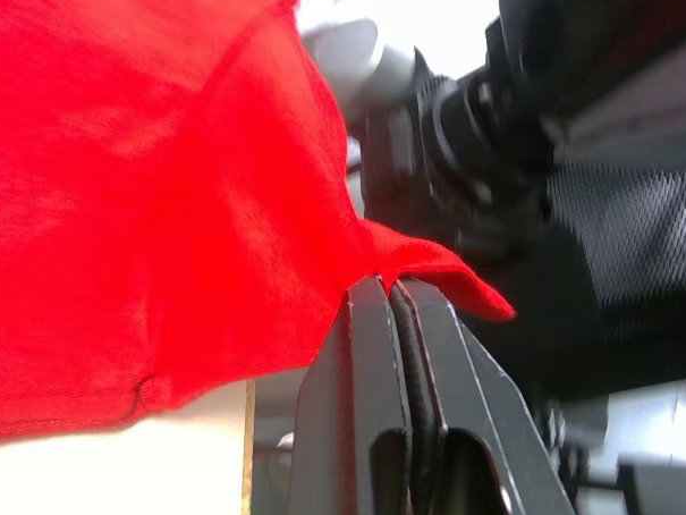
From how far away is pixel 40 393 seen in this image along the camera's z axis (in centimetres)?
10.1

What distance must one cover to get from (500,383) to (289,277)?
0.060m

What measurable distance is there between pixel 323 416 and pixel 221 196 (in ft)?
0.250

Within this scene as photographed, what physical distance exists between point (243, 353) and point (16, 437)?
0.054 metres

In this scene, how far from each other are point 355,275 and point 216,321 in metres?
0.040

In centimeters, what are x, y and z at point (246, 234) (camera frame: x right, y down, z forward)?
(-2.5, -0.6, 11.6)

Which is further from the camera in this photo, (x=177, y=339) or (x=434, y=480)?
(x=177, y=339)

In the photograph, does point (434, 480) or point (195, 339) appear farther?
point (195, 339)

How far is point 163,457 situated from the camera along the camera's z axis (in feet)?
0.388

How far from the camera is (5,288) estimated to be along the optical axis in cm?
10.4

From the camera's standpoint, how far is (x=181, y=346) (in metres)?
0.114

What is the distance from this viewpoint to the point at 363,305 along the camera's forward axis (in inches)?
3.01

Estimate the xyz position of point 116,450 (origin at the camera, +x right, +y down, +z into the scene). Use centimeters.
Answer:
(-5.8, 5.0, 11.3)

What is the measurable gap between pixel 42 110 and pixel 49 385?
0.234 feet

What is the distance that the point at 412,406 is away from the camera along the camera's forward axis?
0.206ft

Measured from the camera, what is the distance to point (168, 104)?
12.7 cm

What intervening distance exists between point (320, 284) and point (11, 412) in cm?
7.5

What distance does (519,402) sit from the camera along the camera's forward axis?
6.3 cm

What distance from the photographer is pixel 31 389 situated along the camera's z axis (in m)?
0.101

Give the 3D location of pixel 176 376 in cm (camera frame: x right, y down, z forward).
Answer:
(-4.2, 3.0, 11.2)

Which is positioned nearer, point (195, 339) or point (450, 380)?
point (450, 380)
